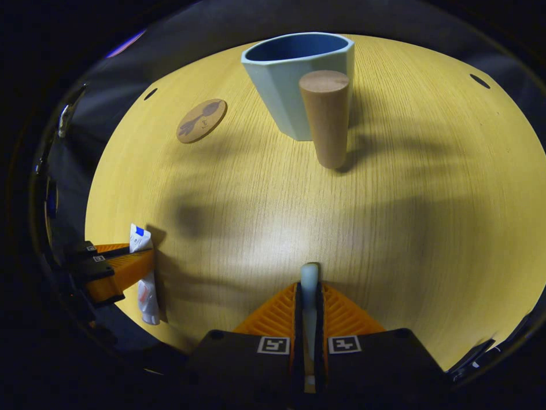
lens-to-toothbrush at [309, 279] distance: 13 centimetres
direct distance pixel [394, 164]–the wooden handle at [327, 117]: 9 centimetres
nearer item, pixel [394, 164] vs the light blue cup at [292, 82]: The light blue cup at [292, 82]
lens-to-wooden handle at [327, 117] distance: 8 centimetres
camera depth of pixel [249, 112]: 19 centimetres
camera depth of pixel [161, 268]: 19 centimetres
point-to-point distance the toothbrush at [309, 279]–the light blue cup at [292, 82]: 15 centimetres
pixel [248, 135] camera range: 18 centimetres
